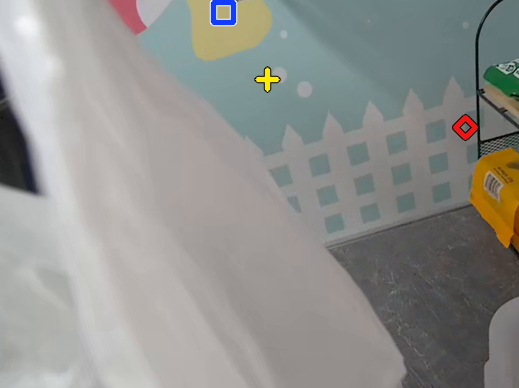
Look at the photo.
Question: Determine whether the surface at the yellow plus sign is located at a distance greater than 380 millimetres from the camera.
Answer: yes

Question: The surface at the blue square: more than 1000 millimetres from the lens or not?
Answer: no

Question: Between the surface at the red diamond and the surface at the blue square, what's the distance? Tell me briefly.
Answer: 367 millimetres or so.

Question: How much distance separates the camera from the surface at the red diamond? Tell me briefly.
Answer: 632 millimetres.

